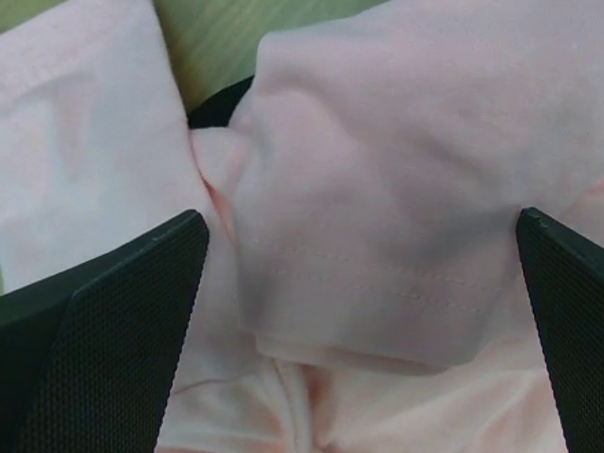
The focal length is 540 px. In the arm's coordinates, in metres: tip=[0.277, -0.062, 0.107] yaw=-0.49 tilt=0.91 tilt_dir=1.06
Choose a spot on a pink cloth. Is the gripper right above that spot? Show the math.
Pink cloth: pixel (600, 67)
Going straight down, the gripper lands at: (358, 223)
Gap right in the image ~ 0.069 m
Gap up in the image ~ 0.043 m
Image right, in the arm's axes = (cos(yaw), sin(yaw)) = (cos(-0.49), sin(-0.49)) = (0.882, -0.471)
Image up, in the arm's axes = (-sin(yaw), cos(yaw)) = (0.471, 0.882)
Move = gap right * image right + gap up * image up = 0.069 * (0.882, -0.471) + 0.043 * (0.471, 0.882) = (0.081, 0.005) m
Goal = tip + move = (0.277, -0.062) + (0.081, 0.005) = (0.358, -0.057) m
Distance to move = sqrt(0.081**2 + 0.005**2) = 0.081 m
Lined up (within 0.02 m)? 0.081 >= 0.02, so no
